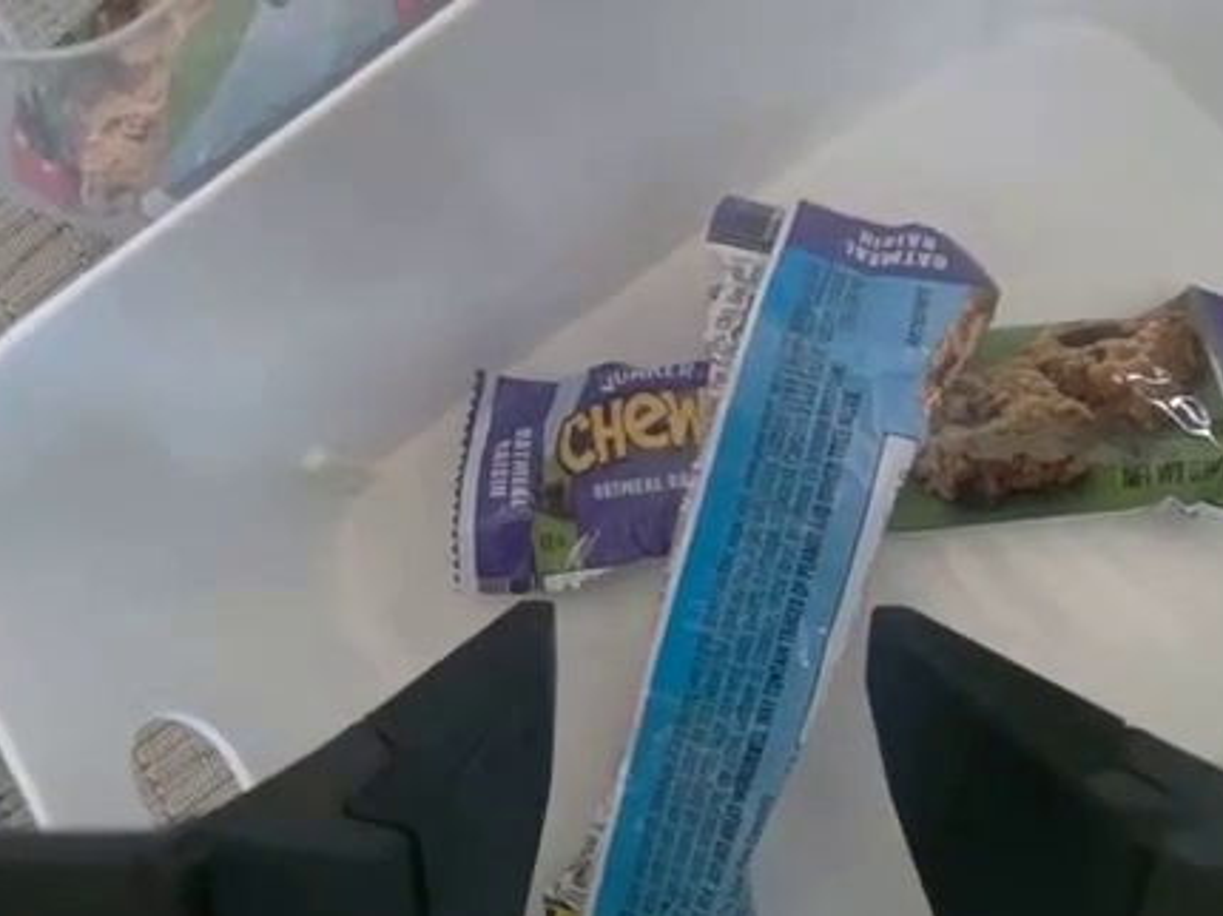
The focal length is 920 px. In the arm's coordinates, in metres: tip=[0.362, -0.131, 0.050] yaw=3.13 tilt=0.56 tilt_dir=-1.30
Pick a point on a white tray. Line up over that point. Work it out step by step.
White tray: at (143, 399)
Spot straight below the gripper: (723, 671)
Gap right in the picture ≈ -0.072 m
Gap up in the picture ≈ 0.034 m
Picture right, in the arm's axes = (cos(yaw), sin(yaw)) = (cos(3.13), sin(3.13)) = (-1.000, 0.012)
Picture up, in the arm's axes = (-sin(yaw), cos(yaw)) = (-0.012, -1.000)
Move = gap right × picture right + gap up × picture up = -0.072 × (-1.000, 0.012) + 0.034 × (-0.012, -1.000) = (0.072, -0.035) m
Target = tip + move = (0.362, -0.131) + (0.072, -0.035) = (0.434, -0.166) m
Distance to move = √(0.072² + (-0.035)²) = 0.080 m
Lined up already (within 0.02 m)? 0.080 ≥ 0.02, so no
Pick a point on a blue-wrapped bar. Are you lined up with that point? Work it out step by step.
Blue-wrapped bar: at (755, 541)
Spot straight below the gripper: (723, 671)
Gap right in the picture ≈ 0.005 m
Gap up in the picture ≈ 0.017 m
Picture right, in the arm's axes = (cos(yaw), sin(yaw)) = (cos(3.13), sin(3.13)) = (-1.000, 0.012)
Picture up, in the arm's axes = (-sin(yaw), cos(yaw)) = (-0.012, -1.000)
Move = gap right × picture right + gap up × picture up = 0.005 × (-1.000, 0.012) + 0.017 × (-0.012, -1.000) = (-0.005, -0.017) m
Target = tip + move = (0.362, -0.131) + (-0.005, -0.017) = (0.357, -0.148) m
Distance to move = √((-0.005)² + (-0.017)²) = 0.018 m
Lined up (within 0.02 m)? 0.018 < 0.02, so yes
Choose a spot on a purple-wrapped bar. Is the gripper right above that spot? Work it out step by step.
Purple-wrapped bar: at (581, 467)
Spot straight below the gripper: (723, 671)
Gap right in the picture ≈ -0.024 m
Gap up in the picture ≈ 0.034 m
Picture right, in the arm's axes = (cos(yaw), sin(yaw)) = (cos(3.13), sin(3.13)) = (-1.000, 0.012)
Picture up, in the arm's axes = (-sin(yaw), cos(yaw)) = (-0.012, -1.000)
Move = gap right × picture right + gap up × picture up = -0.024 × (-1.000, 0.012) + 0.034 × (-0.012, -1.000) = (0.024, -0.034) m
Target = tip + move = (0.362, -0.131) + (0.024, -0.034) = (0.386, -0.165) m
Distance to move = √(0.024² + (-0.034)²) = 0.042 m
Lined up (within 0.02 m)? 0.042 ≥ 0.02, so no
